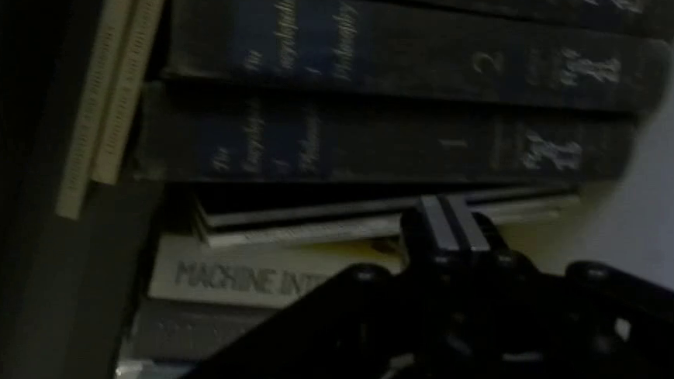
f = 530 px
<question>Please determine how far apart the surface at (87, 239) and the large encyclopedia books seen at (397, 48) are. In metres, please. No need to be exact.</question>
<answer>0.33 metres</answer>
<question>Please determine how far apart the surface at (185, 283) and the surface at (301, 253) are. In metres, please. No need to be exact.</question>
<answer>0.07 metres</answer>
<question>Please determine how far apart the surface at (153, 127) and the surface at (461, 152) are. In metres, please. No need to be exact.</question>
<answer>0.16 metres</answer>
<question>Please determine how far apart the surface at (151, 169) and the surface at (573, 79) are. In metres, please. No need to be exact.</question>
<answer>0.23 metres</answer>
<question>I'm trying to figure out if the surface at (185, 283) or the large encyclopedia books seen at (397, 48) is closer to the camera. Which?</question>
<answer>The large encyclopedia books seen at (397, 48)</answer>
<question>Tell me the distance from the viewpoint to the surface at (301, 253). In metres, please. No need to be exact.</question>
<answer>0.35 metres</answer>
